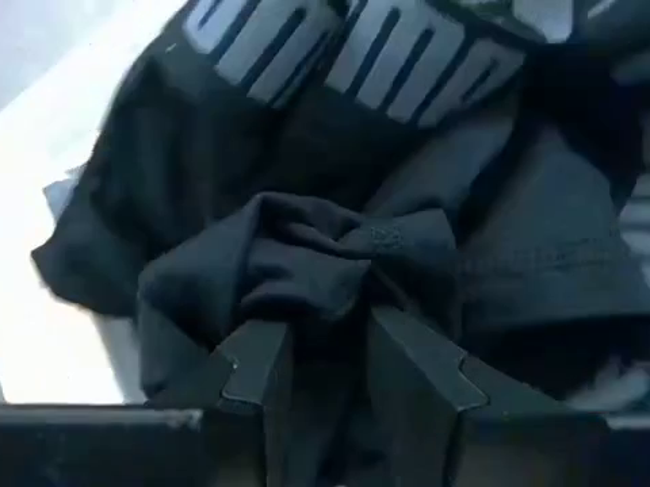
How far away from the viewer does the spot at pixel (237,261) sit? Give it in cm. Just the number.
9.3
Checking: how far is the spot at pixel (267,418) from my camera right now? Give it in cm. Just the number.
6.5
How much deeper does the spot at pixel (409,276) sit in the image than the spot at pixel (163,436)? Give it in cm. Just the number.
6.9
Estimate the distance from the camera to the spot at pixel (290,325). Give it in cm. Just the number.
9.2
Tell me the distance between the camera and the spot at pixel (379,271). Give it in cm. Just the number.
10.0
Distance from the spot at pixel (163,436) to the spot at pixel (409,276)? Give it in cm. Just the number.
7.7
